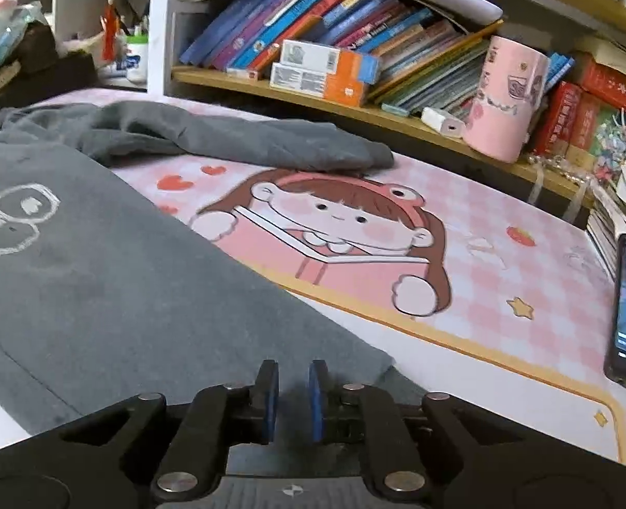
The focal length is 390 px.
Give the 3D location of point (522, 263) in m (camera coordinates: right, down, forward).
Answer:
(0.198, 0.006, 0.327)

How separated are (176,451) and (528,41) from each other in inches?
26.79

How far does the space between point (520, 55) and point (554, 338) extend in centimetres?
34.5

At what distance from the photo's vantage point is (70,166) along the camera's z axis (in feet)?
0.914

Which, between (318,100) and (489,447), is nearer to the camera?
(489,447)

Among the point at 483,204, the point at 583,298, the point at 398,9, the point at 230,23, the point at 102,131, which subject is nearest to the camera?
the point at 583,298

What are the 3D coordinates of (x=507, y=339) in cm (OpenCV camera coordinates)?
(13.5, 5.7, 23.7)

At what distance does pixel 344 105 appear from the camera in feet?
1.725

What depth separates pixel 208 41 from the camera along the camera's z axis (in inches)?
23.53

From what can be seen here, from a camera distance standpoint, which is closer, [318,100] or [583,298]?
[583,298]

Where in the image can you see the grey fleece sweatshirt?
[60,275]

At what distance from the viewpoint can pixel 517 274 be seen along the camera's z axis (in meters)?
0.308

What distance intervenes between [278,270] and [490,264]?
188 millimetres

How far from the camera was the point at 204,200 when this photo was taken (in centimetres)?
31.5

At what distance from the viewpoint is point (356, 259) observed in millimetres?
282

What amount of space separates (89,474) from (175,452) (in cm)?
1.7

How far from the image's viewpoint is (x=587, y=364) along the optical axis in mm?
228

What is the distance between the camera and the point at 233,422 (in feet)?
0.273

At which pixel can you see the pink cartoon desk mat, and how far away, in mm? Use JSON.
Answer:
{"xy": [485, 295], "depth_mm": 274}
